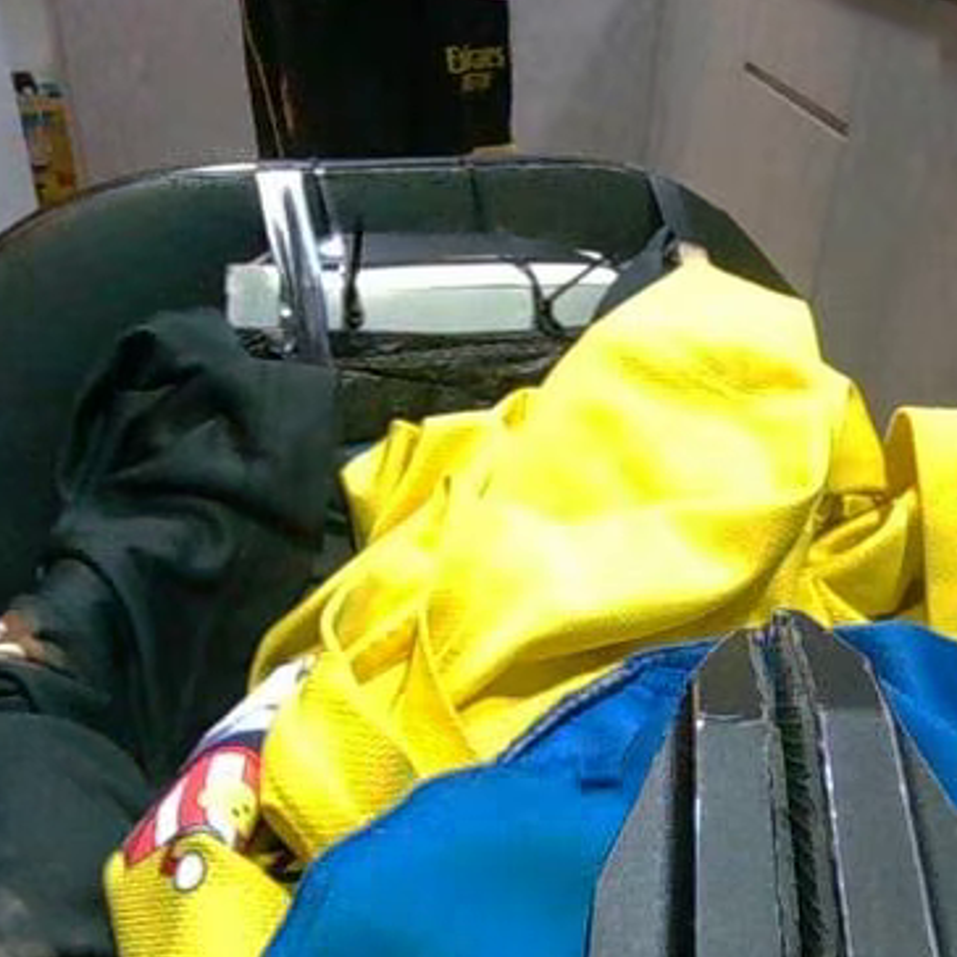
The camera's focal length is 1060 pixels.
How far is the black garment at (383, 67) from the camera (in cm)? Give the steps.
Physical size ≈ 26.5 cm
Edge pixels: (248, 67), (508, 67)
Size in pixels = 508 - 248 = 260 px
Distance from the camera = focal length * physical size / size in pixels = 1060 * 26.5 / 260 = 108.0 cm
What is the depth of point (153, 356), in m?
0.339
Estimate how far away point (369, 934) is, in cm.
15.3
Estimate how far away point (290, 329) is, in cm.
36.6
